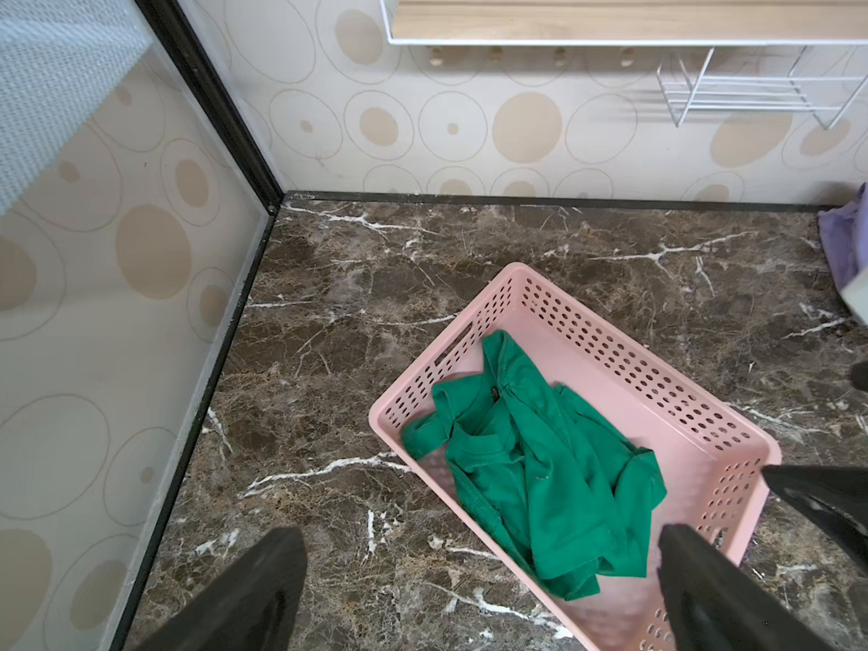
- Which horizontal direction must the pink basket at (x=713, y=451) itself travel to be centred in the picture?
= left
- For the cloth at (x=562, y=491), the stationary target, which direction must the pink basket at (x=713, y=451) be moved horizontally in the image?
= left
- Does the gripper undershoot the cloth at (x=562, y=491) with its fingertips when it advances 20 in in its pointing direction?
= No
